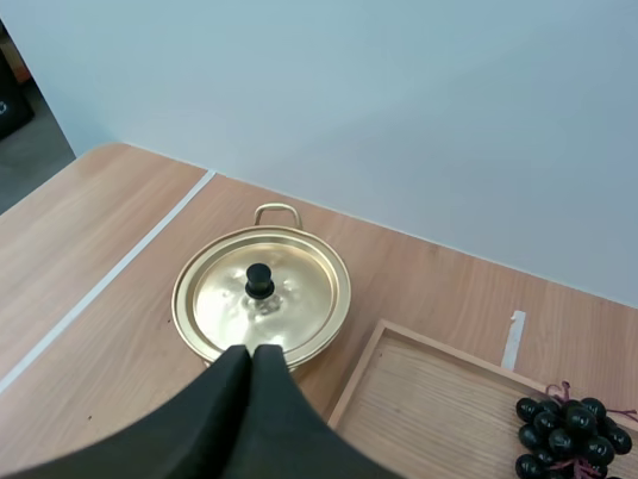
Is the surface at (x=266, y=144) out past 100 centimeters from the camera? no
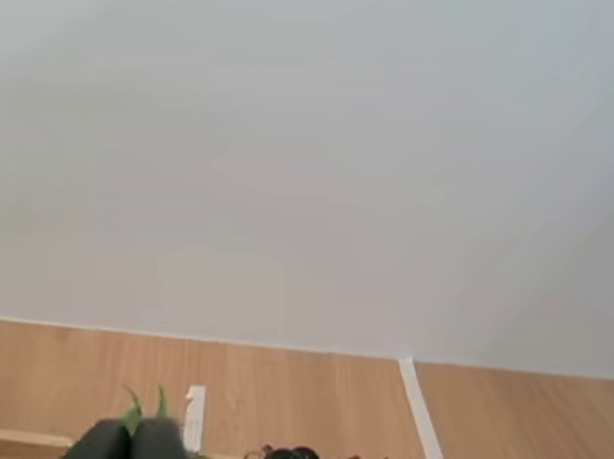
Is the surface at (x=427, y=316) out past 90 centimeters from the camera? no
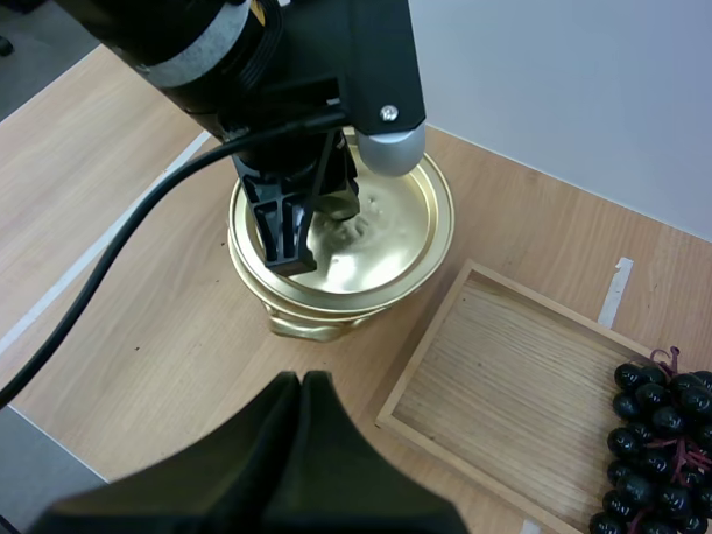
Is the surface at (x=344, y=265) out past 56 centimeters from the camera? no
